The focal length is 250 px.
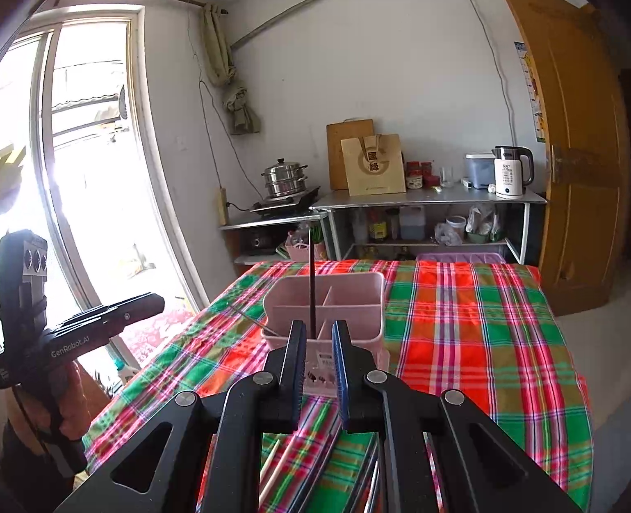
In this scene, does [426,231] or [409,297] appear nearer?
[409,297]

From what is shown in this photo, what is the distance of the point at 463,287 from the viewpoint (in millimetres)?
457

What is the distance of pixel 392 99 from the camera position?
127.3 centimetres

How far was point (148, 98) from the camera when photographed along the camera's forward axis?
3.198 ft

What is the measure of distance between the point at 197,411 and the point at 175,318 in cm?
218.2

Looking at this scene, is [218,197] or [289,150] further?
[289,150]

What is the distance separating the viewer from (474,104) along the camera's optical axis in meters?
1.072

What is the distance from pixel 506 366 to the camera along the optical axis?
25.7 cm

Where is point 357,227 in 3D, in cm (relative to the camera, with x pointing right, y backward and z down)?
(26.0, -155.5, -18.3)

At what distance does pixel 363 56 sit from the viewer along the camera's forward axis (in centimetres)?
120.2

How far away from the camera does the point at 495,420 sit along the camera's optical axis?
19.5cm

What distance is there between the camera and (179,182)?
1.260 meters

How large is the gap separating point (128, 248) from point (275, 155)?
3096mm

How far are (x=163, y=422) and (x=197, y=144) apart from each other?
64.25 inches

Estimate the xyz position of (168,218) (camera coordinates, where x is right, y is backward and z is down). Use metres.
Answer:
(-0.856, -1.282, -0.230)

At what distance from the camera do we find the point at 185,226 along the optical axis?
132.3 centimetres

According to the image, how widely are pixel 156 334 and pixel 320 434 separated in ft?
6.359

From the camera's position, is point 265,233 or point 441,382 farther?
point 265,233

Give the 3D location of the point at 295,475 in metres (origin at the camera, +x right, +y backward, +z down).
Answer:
(-0.023, -0.205, 0.246)

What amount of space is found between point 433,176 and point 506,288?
1.101m

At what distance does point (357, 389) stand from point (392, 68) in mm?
1690

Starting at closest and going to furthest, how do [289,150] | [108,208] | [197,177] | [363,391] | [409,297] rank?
[363,391]
[409,297]
[197,177]
[289,150]
[108,208]

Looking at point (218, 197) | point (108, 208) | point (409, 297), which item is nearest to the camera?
point (409, 297)
